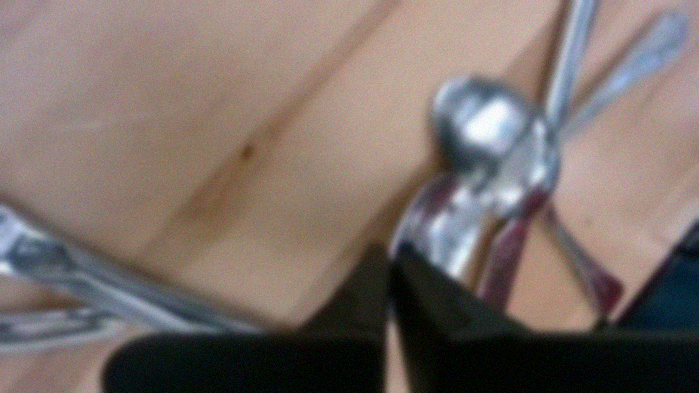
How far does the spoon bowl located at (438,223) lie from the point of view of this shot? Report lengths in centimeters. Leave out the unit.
11.6
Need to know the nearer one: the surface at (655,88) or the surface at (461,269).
surface at (461,269)
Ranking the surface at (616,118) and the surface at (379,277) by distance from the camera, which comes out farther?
surface at (616,118)
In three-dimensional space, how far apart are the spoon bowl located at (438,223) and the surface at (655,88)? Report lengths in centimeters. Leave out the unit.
12.5
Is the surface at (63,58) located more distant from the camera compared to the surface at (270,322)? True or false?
false
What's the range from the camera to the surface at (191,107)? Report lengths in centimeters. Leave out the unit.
8.1
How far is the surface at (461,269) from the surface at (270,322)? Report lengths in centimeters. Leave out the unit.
6.7
